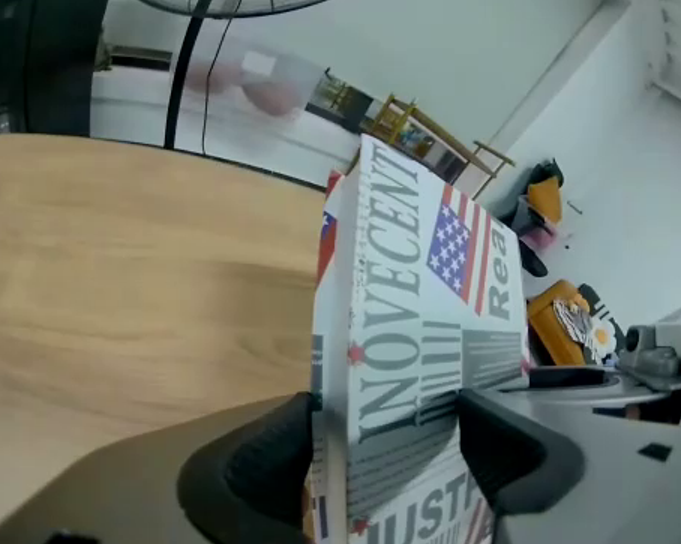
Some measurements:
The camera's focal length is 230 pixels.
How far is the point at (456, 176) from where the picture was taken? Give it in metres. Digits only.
1.458
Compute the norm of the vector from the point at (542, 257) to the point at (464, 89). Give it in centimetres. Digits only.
153.4
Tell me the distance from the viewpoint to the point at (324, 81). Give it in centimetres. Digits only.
98.8
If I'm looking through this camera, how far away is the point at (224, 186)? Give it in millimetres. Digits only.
282
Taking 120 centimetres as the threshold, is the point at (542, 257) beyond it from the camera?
yes
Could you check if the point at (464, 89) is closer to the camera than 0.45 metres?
no
